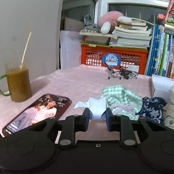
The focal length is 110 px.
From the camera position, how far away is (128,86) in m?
0.375

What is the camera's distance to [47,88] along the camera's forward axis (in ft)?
1.106

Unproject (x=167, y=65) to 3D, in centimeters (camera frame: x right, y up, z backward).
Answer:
(43.5, 11.7, -47.0)

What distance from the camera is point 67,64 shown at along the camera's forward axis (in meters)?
0.569

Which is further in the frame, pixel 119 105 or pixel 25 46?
pixel 25 46

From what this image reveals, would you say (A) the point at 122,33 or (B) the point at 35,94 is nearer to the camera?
(B) the point at 35,94

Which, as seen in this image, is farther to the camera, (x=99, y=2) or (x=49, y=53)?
(x=99, y=2)

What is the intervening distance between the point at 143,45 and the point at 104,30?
210 millimetres

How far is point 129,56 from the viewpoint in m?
0.521

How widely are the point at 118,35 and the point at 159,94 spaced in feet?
1.224

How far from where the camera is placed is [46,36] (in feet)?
1.301

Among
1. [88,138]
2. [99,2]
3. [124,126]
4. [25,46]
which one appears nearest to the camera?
[124,126]

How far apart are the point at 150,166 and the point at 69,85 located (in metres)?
0.345

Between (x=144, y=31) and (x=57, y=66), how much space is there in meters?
0.463

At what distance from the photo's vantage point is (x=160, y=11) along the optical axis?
52.4 cm

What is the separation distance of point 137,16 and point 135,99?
810 millimetres

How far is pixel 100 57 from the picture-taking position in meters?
0.604

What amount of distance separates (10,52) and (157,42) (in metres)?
0.636

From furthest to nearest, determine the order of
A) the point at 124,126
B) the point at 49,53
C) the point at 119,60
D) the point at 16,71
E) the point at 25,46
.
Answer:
the point at 119,60 > the point at 49,53 > the point at 25,46 > the point at 16,71 > the point at 124,126

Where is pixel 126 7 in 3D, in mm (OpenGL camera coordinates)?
(295, 632, -654)

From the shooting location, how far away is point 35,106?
0.735ft

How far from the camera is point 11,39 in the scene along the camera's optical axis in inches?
10.33

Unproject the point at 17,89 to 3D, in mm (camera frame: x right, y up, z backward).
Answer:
(-178, -7, -238)
